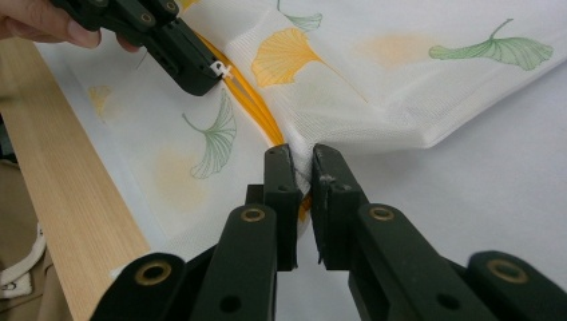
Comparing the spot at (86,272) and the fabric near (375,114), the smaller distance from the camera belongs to the fabric near (375,114).
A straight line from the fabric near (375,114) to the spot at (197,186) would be 11 centimeters long.
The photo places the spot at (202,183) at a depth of 18 centimeters.
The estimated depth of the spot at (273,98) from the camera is 14 centimeters.
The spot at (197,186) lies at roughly 18 centimeters from the camera.
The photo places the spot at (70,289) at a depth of 18 centimeters.
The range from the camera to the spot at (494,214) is 13 centimeters.
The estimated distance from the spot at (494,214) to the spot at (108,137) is 25 centimeters.
